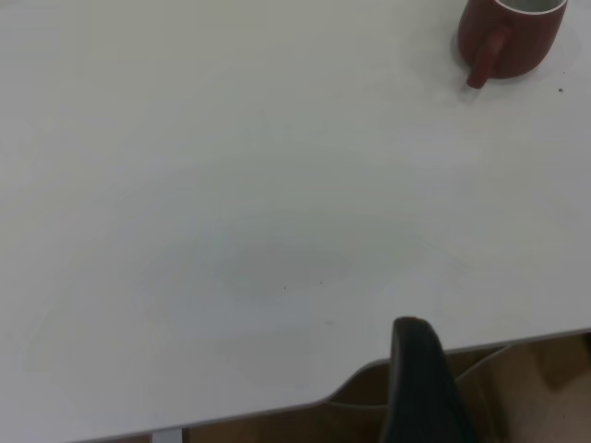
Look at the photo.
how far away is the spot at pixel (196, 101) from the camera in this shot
~56.7cm
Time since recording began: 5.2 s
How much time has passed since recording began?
5.2 s
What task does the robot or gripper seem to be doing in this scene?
It may be about to reach for the mug on the table, though the task isn't certain from this view.
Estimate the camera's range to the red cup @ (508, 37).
~50.9cm
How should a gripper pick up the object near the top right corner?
Grasp it gently by its handle or rim and keep it upright.
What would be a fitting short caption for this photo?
Dark red mug on a white table
